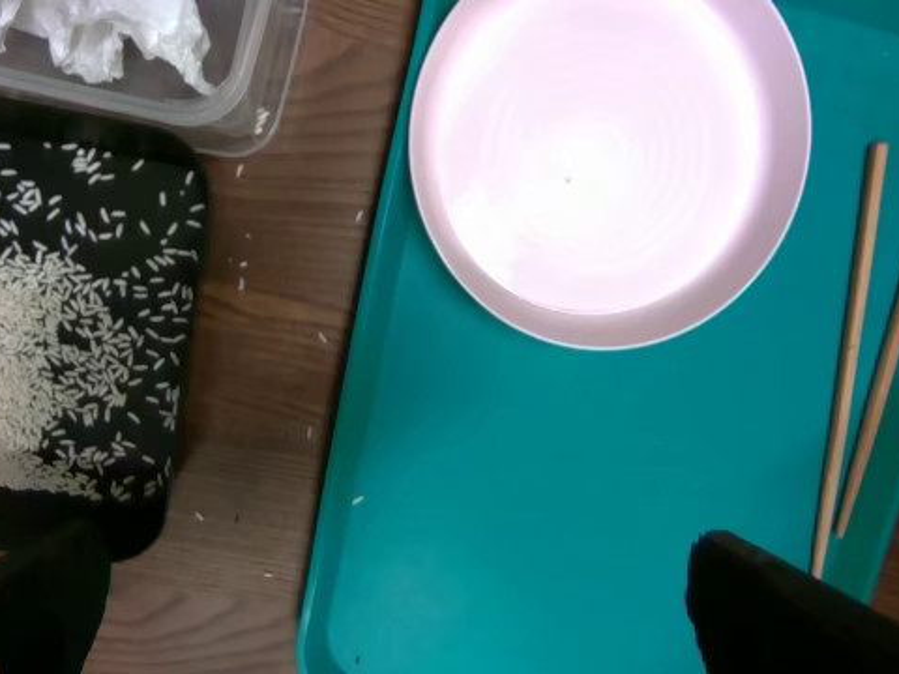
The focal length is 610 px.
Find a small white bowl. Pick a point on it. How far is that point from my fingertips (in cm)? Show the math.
Where the fingertips would meet: pixel (394, 554), depth ~ 9.5 cm
Small white bowl: pixel (613, 111), depth ~ 28.8 cm
Ahead = object depth - fingertip depth = 28.8 - 9.5 = 19.3 cm
Right of the fingertips ~ 10.2 cm
Down from the fingertips ~ -14.2 cm
Total distance = sqrt(ahead**2 + right**2 + down**2) = sqrt(19.3**2 + 10.2**2 + (-14.2)**2) = 26.0 cm
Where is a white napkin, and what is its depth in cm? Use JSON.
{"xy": [88, 43], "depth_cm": 24.3}
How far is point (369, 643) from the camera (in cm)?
32.3
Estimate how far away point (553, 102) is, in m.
0.285
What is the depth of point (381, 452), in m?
0.307
